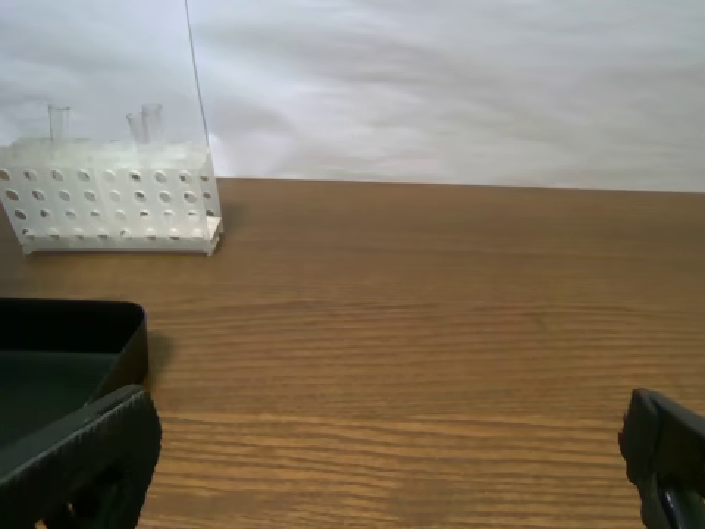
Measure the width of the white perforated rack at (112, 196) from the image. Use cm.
10.0
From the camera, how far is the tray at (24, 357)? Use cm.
33.6
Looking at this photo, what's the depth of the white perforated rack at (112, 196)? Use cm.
43.0
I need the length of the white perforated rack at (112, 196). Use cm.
18.7
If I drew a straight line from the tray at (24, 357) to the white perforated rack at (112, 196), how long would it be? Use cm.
15.9
